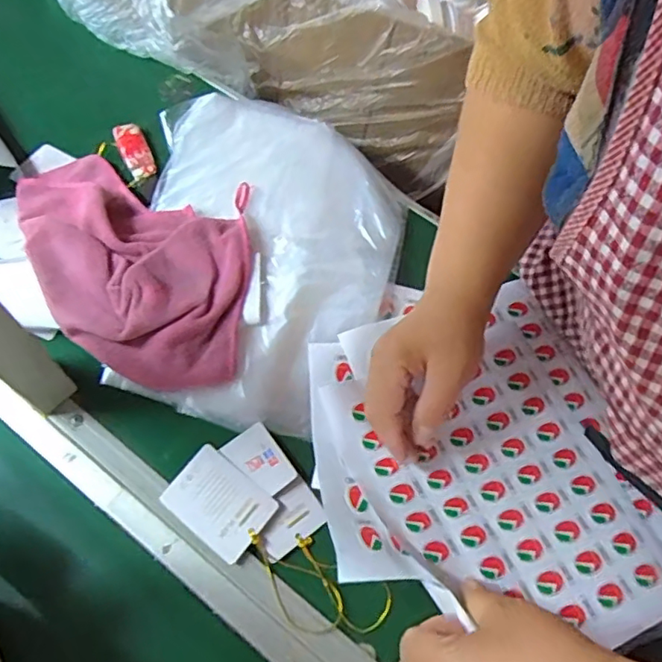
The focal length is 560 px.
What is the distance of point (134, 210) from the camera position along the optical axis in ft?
1.60

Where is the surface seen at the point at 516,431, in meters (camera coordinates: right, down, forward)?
(0.145, 0.078, 0.441)

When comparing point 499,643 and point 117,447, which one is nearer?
point 499,643

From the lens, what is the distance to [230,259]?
1.497 ft

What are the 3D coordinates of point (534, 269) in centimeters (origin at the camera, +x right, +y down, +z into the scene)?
(17.6, -5.4, 48.1)

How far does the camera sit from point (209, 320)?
0.43 m

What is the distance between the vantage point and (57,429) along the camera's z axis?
407mm

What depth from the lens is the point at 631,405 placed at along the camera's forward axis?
0.34m

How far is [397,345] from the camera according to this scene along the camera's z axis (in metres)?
0.38

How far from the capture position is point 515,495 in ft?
1.37

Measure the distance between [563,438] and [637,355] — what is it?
0.19m

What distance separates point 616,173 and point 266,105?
409mm

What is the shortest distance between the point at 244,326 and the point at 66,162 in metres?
0.25

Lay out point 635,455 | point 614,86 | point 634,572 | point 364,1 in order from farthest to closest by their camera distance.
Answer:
point 364,1 > point 634,572 > point 635,455 > point 614,86

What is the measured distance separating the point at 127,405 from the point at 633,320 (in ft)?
1.12

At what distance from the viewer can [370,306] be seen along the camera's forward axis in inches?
18.43

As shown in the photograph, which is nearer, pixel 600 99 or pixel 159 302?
pixel 600 99

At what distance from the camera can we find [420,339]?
0.38m

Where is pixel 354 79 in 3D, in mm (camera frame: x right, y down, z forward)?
(25, -265, 570)

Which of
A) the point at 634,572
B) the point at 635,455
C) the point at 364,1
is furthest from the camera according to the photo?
the point at 364,1

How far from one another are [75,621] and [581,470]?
371 millimetres

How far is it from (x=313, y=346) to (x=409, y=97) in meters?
0.30

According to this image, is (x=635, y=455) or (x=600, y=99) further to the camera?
(x=635, y=455)
